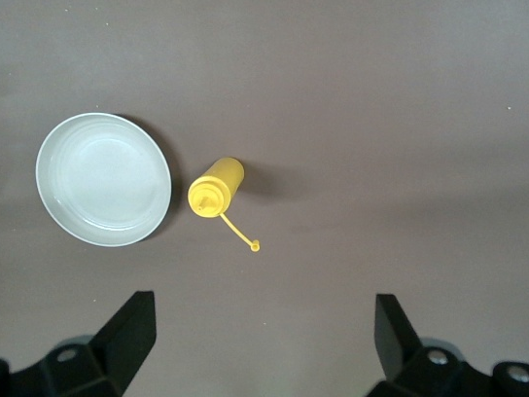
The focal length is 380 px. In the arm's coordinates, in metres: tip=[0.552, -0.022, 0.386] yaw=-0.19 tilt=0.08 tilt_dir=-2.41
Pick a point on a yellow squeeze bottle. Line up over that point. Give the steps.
Yellow squeeze bottle: pixel (211, 192)
Where the gripper would land: (295, 159)
Gap right in the picture ~ -0.085 m
Gap up in the picture ~ -0.011 m
Picture right, in the arm's axes = (cos(yaw), sin(yaw)) = (cos(-0.19), sin(-0.19)) = (0.982, -0.189)
Picture up, in the arm's axes = (-sin(yaw), cos(yaw)) = (0.189, 0.982)
Move = gap right * picture right + gap up * picture up = -0.085 * (0.982, -0.189) + (-0.011) * (0.189, 0.982) = (-0.086, 0.005) m
Goal = tip + move = (0.552, -0.022) + (-0.086, 0.005) = (0.466, -0.017) m
Length of the move = sqrt((-0.086)**2 + 0.005**2) = 0.086 m
Lined up to begin with (within 0.02 m)? 0.086 >= 0.02, so no
